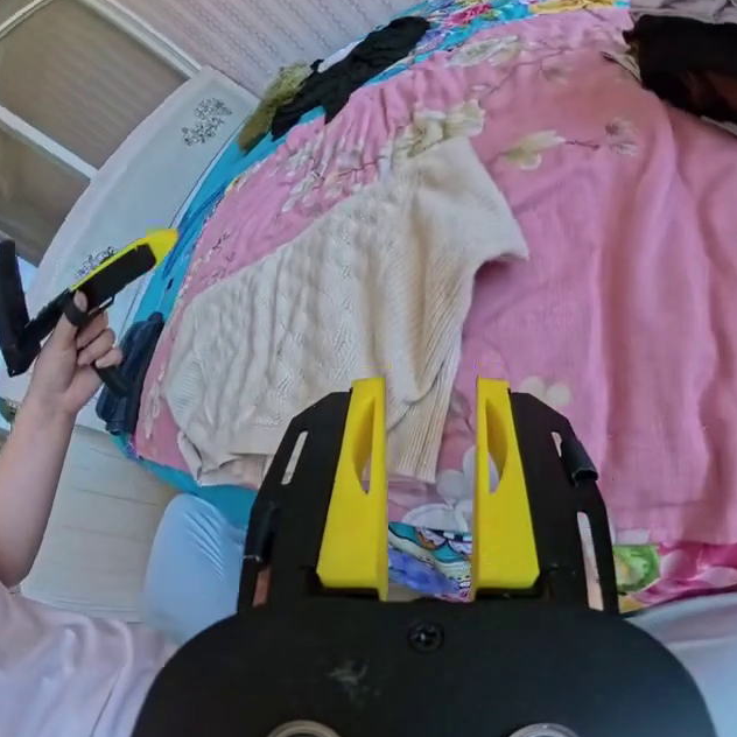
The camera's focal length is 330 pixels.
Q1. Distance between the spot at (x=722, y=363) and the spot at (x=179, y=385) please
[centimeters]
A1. Best guess: 63 cm.

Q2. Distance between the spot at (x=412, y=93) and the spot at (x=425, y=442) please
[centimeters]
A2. Best guess: 53 cm.

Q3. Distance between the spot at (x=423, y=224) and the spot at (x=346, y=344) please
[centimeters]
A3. Best guess: 11 cm.

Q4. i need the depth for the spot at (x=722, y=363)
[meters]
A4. 0.10 m, roughly.

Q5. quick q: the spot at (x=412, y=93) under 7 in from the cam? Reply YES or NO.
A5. NO

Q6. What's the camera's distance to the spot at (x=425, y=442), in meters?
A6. 0.20 m from the camera.

